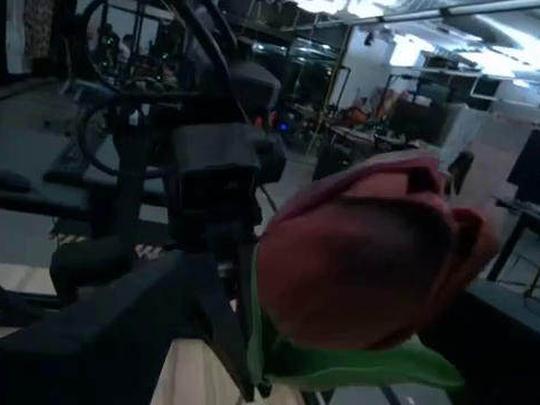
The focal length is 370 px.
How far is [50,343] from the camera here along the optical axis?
5.6cm

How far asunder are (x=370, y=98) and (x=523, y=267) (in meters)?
3.056

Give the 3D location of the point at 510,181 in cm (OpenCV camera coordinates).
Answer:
(179.5, -15.5, 275.7)

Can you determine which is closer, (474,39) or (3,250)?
(3,250)

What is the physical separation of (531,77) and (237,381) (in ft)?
19.968

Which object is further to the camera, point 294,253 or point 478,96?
point 478,96

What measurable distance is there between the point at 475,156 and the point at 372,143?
51.52 inches

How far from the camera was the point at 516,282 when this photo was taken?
319.3cm

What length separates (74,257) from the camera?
20.4 cm

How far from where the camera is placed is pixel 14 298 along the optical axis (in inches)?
23.93

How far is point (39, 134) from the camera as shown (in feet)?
4.290

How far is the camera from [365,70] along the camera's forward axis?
533.4 cm

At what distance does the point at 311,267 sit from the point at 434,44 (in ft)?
19.630

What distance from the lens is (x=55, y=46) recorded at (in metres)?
4.745

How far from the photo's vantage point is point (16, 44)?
456.3 centimetres

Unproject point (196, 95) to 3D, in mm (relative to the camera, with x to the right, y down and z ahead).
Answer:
(-49, -71, 241)

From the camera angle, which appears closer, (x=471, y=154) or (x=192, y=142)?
(x=192, y=142)

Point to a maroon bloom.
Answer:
(365, 264)
